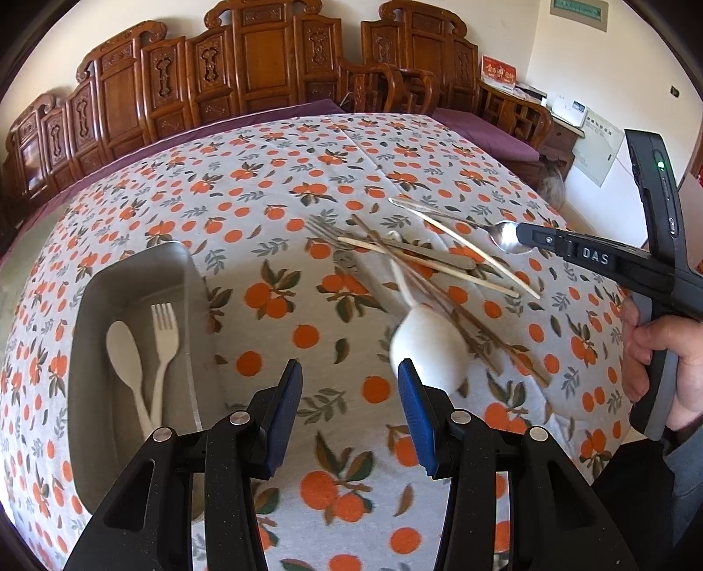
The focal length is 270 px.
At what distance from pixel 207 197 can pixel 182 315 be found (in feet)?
0.653

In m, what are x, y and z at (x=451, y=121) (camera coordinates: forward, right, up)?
(0.883, 0.411, 0.734)

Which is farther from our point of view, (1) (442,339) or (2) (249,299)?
(2) (249,299)

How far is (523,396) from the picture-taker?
18.1cm

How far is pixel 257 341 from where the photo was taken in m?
0.202

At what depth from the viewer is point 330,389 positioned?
0.184 metres

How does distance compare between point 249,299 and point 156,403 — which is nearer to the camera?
point 156,403

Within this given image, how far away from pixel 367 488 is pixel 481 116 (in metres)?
1.705

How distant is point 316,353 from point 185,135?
1142 millimetres

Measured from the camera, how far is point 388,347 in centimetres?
20.6

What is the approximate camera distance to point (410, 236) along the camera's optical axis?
284 mm

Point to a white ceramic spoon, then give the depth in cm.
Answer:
[429, 345], 16.4 cm

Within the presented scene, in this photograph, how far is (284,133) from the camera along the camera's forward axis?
1.525ft

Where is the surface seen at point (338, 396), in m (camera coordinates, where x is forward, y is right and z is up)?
(0.181, -0.009, -0.068)

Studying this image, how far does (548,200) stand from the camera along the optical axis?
4.232ft

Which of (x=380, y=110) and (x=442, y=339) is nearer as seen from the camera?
(x=442, y=339)

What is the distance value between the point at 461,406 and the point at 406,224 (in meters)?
0.204

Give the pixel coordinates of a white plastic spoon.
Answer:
[125, 352]

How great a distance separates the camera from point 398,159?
40.3 cm

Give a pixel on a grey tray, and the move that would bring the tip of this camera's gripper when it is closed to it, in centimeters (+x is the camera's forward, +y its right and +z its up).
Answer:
(132, 281), offset (6.5, -20.8, 5.1)

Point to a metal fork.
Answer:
[325,231]
